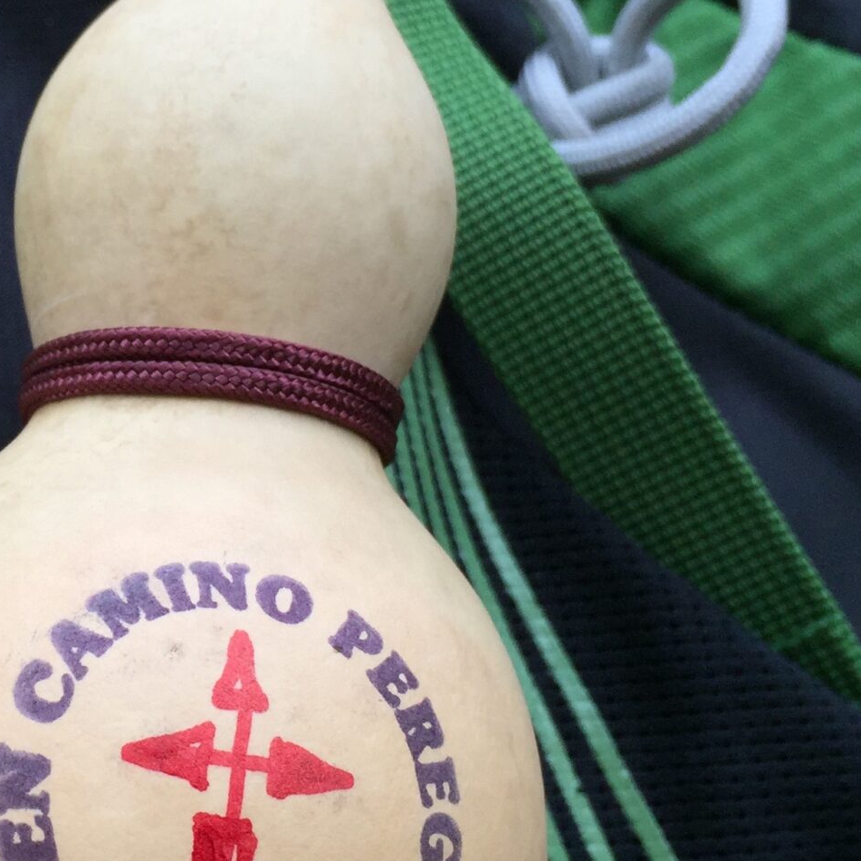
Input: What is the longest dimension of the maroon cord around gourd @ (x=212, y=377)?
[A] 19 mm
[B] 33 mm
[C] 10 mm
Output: [B]
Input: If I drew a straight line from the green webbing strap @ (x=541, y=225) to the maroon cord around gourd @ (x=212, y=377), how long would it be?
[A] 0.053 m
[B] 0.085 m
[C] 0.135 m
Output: [A]
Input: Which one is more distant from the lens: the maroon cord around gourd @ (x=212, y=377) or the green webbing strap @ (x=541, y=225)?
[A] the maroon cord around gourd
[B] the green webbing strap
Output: [B]
